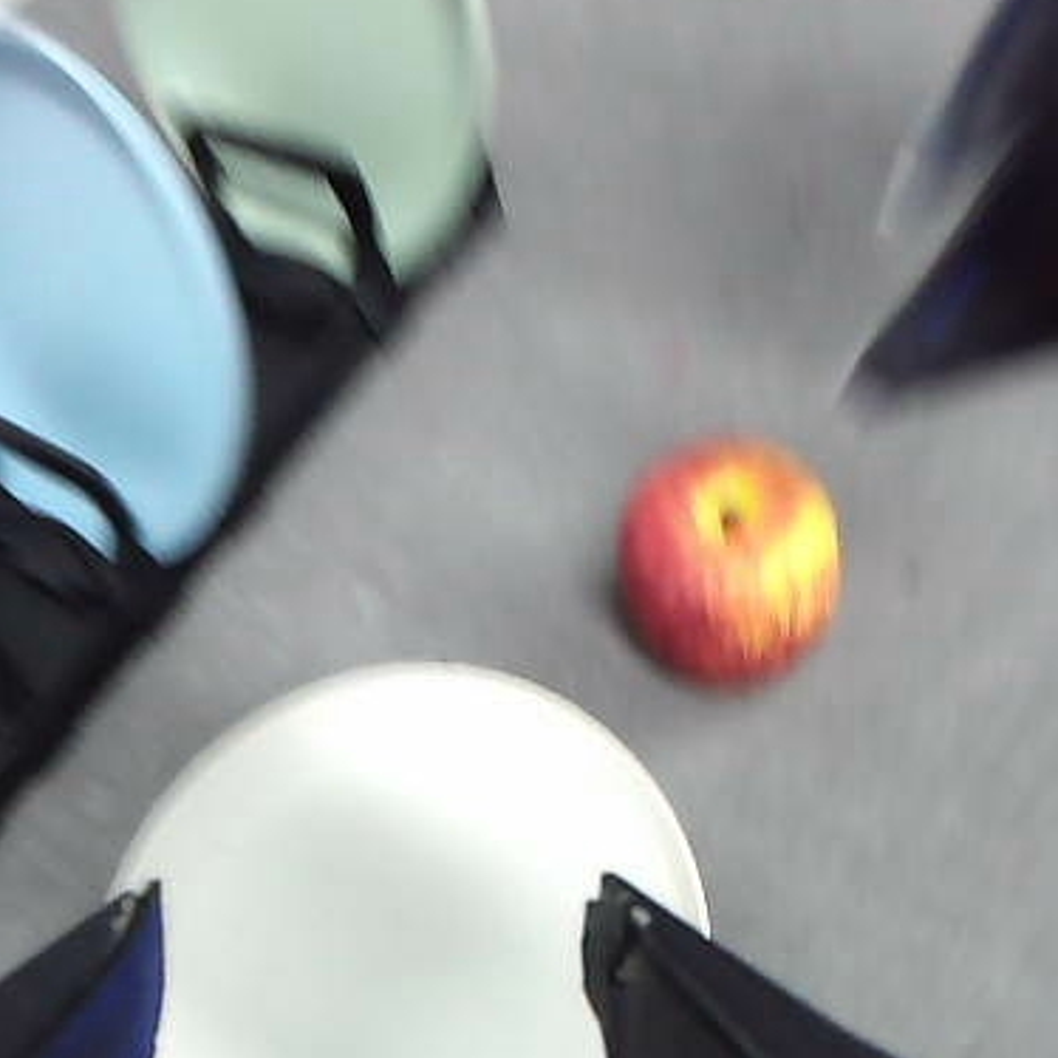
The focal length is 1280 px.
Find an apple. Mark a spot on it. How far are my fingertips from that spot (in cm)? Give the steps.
Where the fingertips would meet: at (376, 920), depth ~ 13.3 cm
Apple: at (731, 558), depth ~ 40.1 cm
Ahead = object depth - fingertip depth = 40.1 - 13.3 = 26.8 cm
Right of the fingertips ~ 11.0 cm
Down from the fingertips ~ -5.9 cm
Straight-line distance = sqrt(ahead**2 + right**2 + down**2) = sqrt(26.8**2 + 11.0**2 + (-5.9)**2) = 29.6 cm
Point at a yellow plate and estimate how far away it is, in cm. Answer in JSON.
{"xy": [403, 1028], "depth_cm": 41.6}
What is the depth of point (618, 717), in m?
0.46
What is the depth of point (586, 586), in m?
0.49
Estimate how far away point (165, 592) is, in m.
0.53
